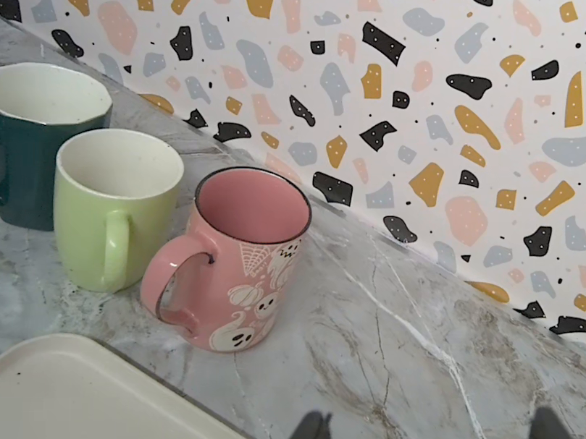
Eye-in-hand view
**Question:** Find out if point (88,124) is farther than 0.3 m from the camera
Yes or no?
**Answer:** yes

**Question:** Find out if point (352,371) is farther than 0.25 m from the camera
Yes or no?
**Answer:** yes

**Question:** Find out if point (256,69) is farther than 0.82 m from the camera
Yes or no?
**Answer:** no

